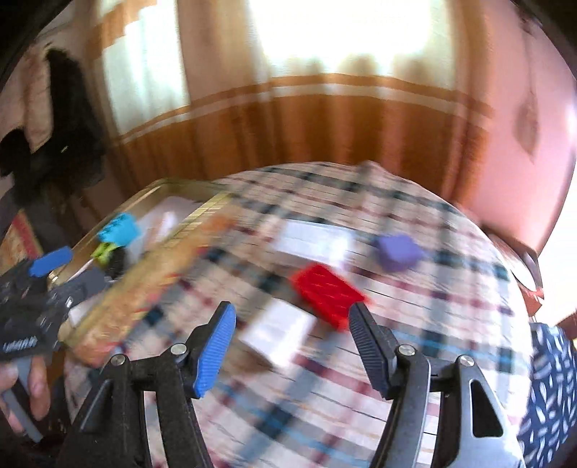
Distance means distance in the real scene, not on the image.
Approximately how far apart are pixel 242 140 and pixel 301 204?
550 millimetres

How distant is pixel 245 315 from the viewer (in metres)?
0.20

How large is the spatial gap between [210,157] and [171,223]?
57.4cm

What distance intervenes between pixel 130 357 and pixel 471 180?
0.74 metres

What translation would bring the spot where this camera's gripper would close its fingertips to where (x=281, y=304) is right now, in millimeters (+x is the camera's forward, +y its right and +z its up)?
(47, -9, -9)

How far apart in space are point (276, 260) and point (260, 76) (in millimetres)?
613

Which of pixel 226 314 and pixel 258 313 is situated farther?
pixel 258 313

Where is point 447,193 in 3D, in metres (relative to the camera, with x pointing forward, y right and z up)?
(0.482, 0.429, 0.150)

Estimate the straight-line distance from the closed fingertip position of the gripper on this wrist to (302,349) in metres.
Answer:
0.06

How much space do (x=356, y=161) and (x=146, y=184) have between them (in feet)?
4.29

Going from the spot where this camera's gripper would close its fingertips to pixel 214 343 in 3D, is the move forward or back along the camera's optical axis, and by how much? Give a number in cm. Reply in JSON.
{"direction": "back", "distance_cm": 4.8}

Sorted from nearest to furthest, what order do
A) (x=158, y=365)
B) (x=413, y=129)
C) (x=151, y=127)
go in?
(x=158, y=365)
(x=413, y=129)
(x=151, y=127)

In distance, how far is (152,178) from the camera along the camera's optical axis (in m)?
1.14

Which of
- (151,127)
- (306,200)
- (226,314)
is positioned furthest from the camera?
(151,127)

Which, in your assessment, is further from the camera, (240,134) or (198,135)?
(240,134)

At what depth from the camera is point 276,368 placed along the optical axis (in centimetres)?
15.5

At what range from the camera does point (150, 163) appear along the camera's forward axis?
3.473ft

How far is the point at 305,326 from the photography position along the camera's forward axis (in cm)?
16.4

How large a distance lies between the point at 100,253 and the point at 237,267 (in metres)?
0.20

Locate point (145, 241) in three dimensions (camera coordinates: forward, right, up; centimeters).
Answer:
(21.0, -16.2, 0.8)

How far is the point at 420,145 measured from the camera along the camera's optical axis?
1.619 ft

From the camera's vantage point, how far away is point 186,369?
65 millimetres

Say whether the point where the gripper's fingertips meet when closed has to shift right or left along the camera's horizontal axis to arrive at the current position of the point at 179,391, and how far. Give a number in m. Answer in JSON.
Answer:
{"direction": "left", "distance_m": 0.035}

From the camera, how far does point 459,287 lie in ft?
0.57

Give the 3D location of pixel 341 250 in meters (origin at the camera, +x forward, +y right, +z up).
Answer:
(0.218, 0.050, -0.003)

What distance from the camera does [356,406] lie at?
122 mm

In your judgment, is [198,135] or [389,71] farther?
[198,135]
